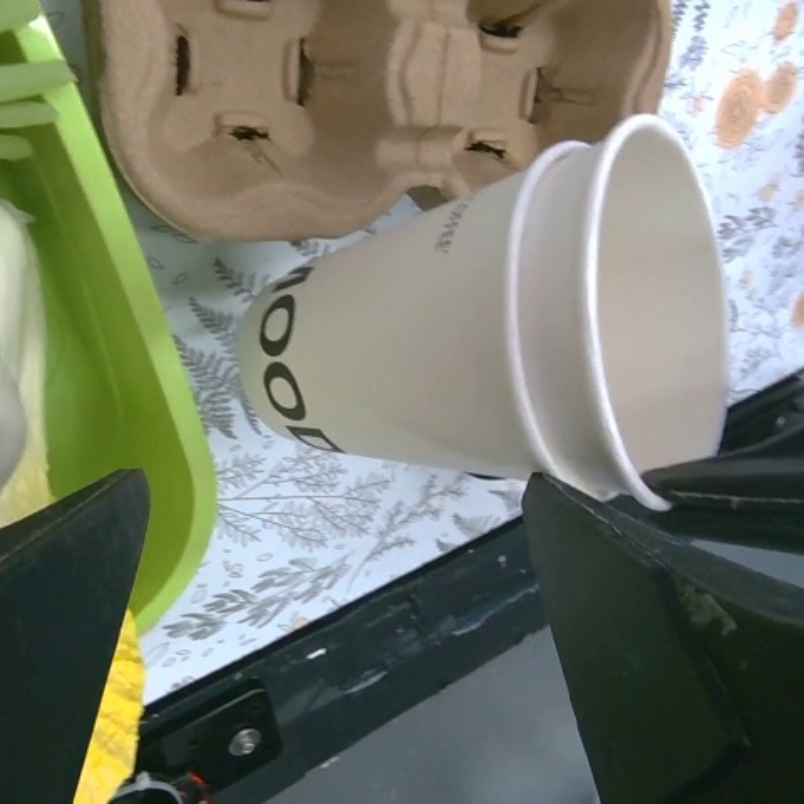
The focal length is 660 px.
Tell me the sideways offset of the brown pulp cup carrier near column 263, row 118 relative to the end effector. Tell me briefly. It's 28 mm to the left.
How far ahead of the fingertips is the green tray near column 123, row 411, measured along the gripper's pointing direction? Tell me briefly. Still 86 mm.
What distance along the pointing axis separates the jaws from the brown pulp cup carrier near column 263, row 118? Tell me briefly. 149 mm ahead.
Figure out the distance from the fingertips to the lidless white paper cup near column 531, row 327. Tell me briefly. 55 mm in a straight line.
For alignment with the green tray near column 123, row 411, what lateral step should the arm take? Tell me briefly. 88 mm to the left, roughly.
